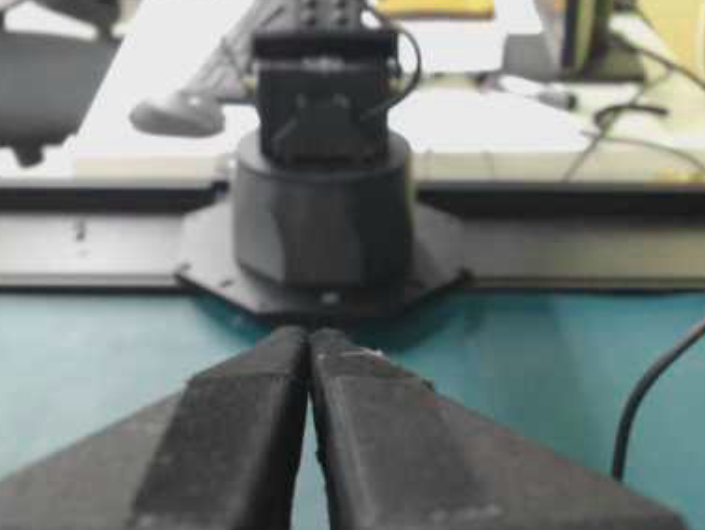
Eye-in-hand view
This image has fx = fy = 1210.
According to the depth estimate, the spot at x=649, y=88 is 119.0 centimeters from the camera.
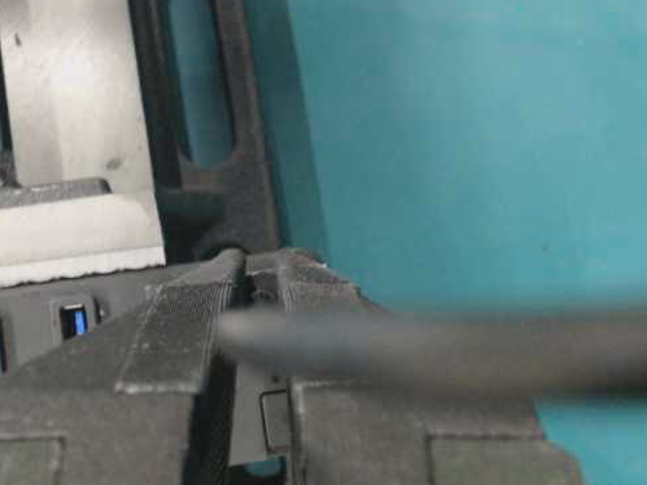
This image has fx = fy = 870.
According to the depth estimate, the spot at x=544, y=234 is 26.3 centimeters from the camera.
